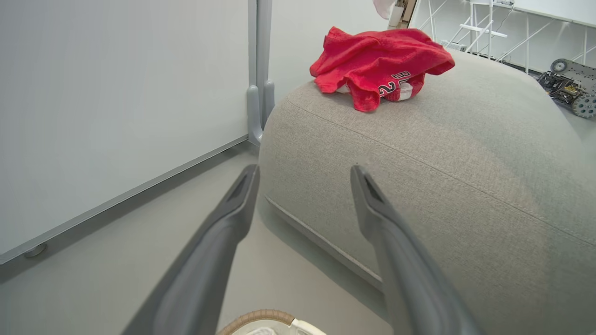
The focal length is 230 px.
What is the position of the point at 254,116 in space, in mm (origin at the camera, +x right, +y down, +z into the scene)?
(-137, -136, 716)

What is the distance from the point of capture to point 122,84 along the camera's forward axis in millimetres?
402

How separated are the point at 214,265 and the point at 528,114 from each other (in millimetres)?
555

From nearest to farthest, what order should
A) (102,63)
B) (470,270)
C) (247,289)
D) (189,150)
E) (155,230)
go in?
(470,270), (102,63), (247,289), (155,230), (189,150)

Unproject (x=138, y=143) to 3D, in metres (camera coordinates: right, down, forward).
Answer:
(-0.342, -0.034, 0.476)

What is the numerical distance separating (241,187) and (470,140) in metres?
0.34

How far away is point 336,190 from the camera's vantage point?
1.164 ft

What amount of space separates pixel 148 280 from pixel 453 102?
2.141 ft

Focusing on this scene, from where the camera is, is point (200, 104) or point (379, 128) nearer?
point (379, 128)

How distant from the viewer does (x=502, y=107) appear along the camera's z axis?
394 millimetres

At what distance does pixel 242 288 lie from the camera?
1.454ft

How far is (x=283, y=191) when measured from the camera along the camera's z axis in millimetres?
439

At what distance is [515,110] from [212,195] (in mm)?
695

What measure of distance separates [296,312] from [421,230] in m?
0.29

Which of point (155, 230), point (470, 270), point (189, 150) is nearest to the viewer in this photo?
point (470, 270)

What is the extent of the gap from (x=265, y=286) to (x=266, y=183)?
0.687 ft

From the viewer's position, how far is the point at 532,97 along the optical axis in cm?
48.9

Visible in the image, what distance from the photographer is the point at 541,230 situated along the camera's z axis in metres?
0.24

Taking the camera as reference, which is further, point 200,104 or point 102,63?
point 200,104

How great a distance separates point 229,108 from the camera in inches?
25.07

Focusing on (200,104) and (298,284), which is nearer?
(298,284)

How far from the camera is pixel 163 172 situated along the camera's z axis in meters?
0.56

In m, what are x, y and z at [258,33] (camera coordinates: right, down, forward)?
(-0.109, -0.343, 0.612)
